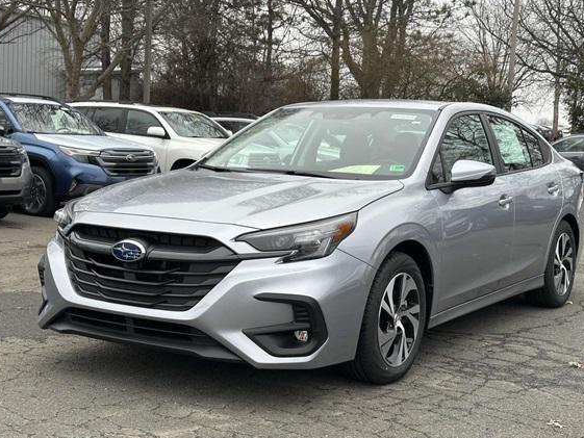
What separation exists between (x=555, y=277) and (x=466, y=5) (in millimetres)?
28632

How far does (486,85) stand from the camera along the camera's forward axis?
3195 centimetres

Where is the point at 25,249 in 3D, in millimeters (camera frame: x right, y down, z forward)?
(-2891, 328, 9183)

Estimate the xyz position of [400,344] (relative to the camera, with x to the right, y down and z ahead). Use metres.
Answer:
(0.61, 0.71, 4.72)

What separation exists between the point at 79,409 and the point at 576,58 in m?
37.7

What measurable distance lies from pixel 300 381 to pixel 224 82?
2820 centimetres

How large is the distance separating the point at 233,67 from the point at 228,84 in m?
0.69

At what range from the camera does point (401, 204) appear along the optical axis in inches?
187

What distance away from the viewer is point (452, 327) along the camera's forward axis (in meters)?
6.21

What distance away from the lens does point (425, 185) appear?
16.7 ft

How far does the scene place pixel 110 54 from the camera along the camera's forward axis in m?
30.9

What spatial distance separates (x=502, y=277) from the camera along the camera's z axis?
5.89 m

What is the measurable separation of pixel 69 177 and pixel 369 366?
8.28 metres

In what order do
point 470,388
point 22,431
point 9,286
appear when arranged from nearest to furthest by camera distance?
point 22,431
point 470,388
point 9,286

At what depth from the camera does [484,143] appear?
6.03 metres

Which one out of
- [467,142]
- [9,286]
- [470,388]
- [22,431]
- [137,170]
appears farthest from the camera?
[137,170]

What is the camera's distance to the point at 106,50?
28.0 m

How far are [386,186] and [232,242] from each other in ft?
3.88

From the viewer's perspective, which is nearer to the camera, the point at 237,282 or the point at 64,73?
the point at 237,282

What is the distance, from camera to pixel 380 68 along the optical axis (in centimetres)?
3077

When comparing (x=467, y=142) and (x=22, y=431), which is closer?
(x=22, y=431)

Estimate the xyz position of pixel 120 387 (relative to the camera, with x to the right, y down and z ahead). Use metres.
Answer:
(-0.91, 0.89, 4.47)

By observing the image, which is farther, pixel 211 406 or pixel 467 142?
pixel 467 142
